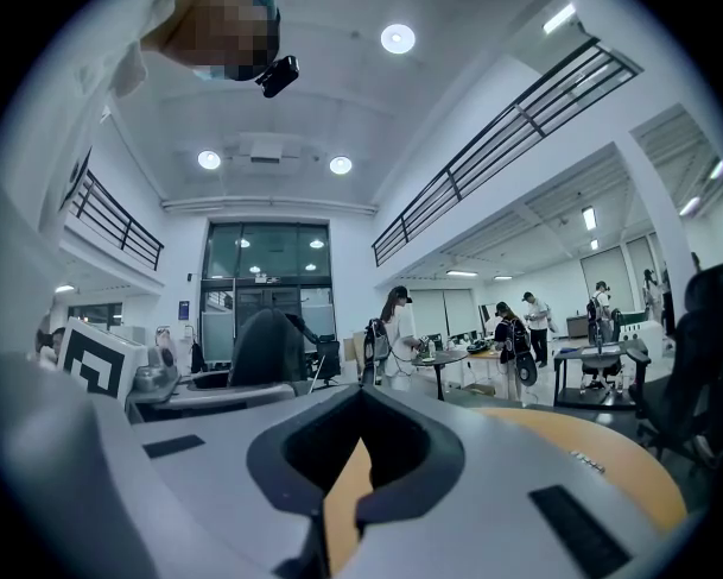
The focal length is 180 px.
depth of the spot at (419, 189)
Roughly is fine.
about 3.3 m

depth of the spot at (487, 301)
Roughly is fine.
about 5.8 m

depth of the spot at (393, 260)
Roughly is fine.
about 4.0 m

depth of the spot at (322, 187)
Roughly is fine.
about 4.6 m

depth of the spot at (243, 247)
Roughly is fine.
about 4.2 m

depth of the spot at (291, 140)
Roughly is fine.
about 3.1 m

